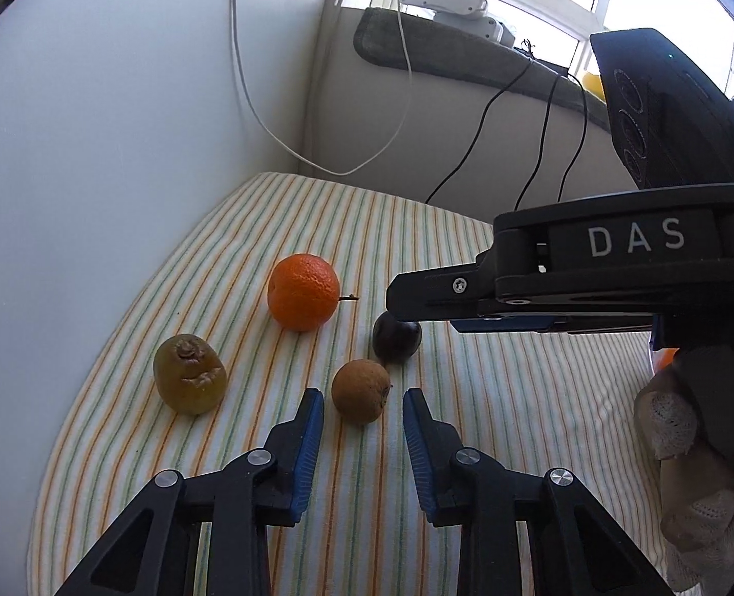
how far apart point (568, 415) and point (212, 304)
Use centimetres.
About 21.7 centimetres, straight-line.
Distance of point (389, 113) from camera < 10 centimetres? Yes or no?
no
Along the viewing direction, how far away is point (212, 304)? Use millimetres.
About 158 millimetres from the camera.
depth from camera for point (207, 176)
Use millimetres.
Roughly 198 millimetres from the viewpoint.
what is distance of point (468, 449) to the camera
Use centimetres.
Roughly 8.0 centimetres from the viewpoint.
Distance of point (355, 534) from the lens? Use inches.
It's 3.7 inches away.
